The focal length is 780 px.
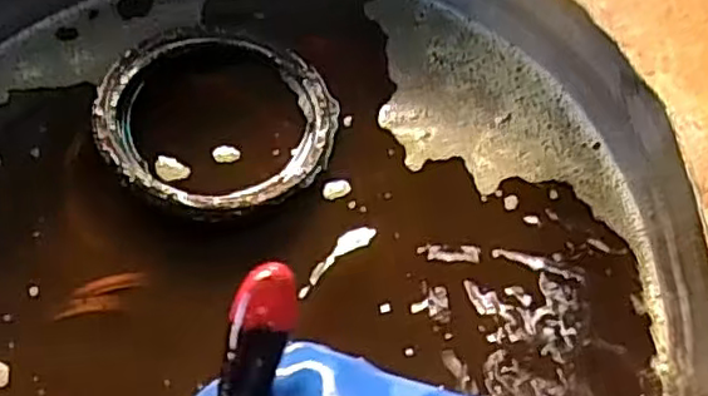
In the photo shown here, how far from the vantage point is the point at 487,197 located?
0.533 metres

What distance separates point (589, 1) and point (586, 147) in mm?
542

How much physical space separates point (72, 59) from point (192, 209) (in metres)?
0.185

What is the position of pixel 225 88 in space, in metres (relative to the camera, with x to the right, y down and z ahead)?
(-0.099, -0.085, 0.605)

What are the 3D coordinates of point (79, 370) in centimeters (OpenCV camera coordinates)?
(-17.1, 10.7, 48.9)

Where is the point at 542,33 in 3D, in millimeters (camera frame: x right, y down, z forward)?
(135, -118, 559)

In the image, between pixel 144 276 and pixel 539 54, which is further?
pixel 539 54

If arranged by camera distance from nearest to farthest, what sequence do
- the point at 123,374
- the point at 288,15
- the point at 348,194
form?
the point at 123,374 < the point at 348,194 < the point at 288,15

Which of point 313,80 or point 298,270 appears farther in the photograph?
point 313,80

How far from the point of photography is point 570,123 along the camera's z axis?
56.1 centimetres

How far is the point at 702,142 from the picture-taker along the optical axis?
88.3cm

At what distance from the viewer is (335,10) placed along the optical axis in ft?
2.042

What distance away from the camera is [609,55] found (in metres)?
0.505

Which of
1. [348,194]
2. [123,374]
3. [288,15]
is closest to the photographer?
[123,374]

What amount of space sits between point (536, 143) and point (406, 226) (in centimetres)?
11.4

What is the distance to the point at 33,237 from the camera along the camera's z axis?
53.8 cm

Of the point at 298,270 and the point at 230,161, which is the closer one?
the point at 298,270

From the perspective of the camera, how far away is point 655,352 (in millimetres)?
478

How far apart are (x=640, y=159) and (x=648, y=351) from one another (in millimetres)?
122

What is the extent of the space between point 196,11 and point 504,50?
9.75 inches

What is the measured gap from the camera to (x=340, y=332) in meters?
0.483

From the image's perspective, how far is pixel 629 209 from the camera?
52.0 cm

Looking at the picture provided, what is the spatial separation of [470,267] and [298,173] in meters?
0.136
